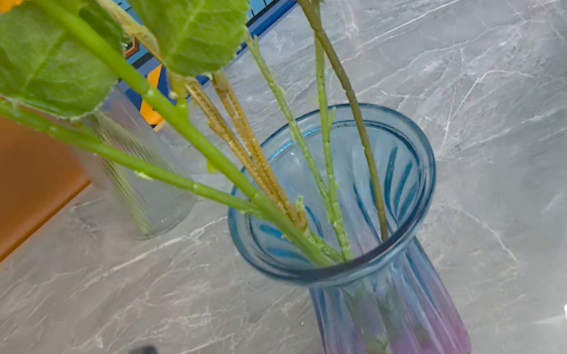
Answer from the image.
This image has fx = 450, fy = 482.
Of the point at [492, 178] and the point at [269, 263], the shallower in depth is the point at [269, 263].
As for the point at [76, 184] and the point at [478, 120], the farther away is the point at [76, 184].
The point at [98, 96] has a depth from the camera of 15cm.
